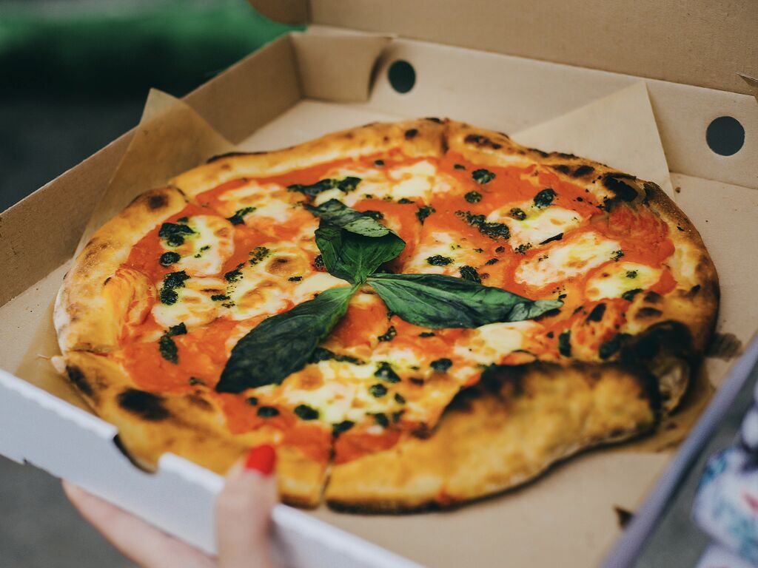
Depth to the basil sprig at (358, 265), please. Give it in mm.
597 mm
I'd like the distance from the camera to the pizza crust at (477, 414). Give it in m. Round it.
0.51 m
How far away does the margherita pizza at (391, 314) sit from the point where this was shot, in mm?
589 mm
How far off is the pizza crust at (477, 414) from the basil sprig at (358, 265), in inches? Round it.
5 in
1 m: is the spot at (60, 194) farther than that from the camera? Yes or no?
no
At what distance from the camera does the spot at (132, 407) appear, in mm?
528 mm
